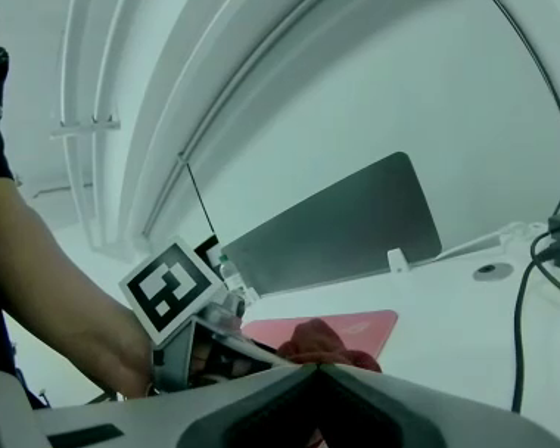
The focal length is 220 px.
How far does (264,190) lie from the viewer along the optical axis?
1122 mm

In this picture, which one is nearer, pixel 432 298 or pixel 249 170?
pixel 432 298

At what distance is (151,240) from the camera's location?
9.323ft

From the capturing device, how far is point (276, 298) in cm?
74.6

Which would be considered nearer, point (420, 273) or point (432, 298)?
point (432, 298)

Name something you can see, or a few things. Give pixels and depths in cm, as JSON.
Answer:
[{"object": "cloth", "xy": [324, 342], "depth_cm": 18.2}]

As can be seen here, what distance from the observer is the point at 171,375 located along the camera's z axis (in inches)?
5.02

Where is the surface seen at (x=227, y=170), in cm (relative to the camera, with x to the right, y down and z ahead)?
(-30.2, -30.9, 129.4)

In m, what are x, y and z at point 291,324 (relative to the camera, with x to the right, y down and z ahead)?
(0.020, 0.222, 0.462)

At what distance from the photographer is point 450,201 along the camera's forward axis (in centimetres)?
56.7

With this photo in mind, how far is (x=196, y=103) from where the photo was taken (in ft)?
3.959

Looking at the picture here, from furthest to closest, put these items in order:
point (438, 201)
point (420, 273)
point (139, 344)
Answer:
point (438, 201) → point (420, 273) → point (139, 344)

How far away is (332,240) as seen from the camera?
0.571 metres

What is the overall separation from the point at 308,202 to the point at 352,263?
0.197 metres

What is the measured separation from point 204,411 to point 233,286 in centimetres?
81.5

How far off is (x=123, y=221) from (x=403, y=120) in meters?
3.105

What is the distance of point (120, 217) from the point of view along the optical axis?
98.84 inches

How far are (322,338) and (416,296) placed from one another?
0.232 m
